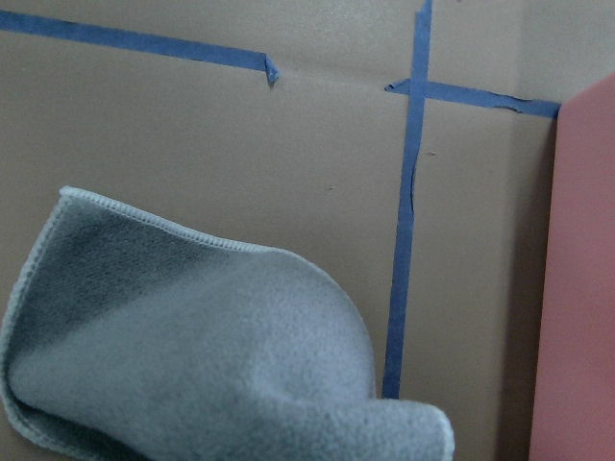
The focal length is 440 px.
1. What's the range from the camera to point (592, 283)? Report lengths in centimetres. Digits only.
22
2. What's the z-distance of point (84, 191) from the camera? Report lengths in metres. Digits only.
0.22
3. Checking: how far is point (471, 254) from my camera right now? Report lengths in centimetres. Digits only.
26
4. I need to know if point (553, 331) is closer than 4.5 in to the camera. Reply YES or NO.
NO
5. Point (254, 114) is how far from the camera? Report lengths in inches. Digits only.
9
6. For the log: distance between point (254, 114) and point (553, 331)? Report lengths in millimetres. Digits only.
203
